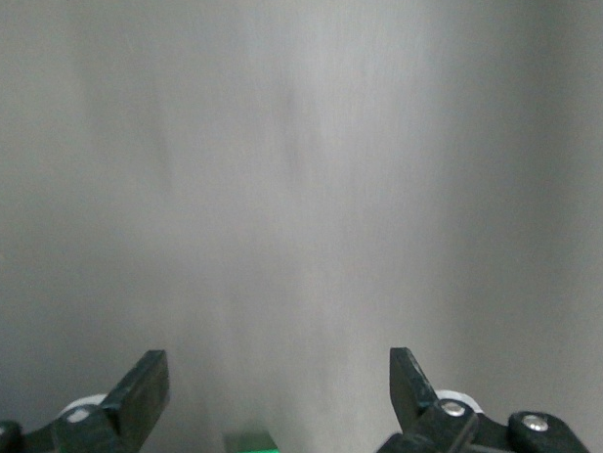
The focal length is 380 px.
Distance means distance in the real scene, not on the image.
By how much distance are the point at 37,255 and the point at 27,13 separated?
18.0 centimetres

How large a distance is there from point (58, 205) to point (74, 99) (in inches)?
3.21

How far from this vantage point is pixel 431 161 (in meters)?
0.290

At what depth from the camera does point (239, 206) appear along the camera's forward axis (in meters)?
0.291

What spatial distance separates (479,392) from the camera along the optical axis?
0.304m

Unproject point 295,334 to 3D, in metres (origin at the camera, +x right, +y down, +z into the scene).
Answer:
(-0.005, 0.085, 0.299)

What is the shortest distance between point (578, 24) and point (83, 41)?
1.217 ft

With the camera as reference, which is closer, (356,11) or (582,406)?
(356,11)

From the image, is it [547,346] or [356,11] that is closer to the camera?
[356,11]

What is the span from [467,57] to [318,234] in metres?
0.175

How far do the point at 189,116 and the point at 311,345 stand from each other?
20.0 centimetres

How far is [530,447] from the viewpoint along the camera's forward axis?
0.290 feet

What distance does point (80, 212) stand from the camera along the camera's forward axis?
0.290 m

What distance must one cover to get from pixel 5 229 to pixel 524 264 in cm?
40.6

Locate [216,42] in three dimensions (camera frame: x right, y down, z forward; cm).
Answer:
(-6.3, -13.7, 28.2)

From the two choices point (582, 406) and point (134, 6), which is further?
point (582, 406)

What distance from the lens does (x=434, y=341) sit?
0.985 ft

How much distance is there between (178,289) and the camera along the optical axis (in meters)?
0.295

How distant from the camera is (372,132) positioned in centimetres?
28.8

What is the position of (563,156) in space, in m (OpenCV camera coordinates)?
(0.204, -0.055, 0.292)

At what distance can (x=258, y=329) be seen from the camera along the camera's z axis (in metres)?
0.298
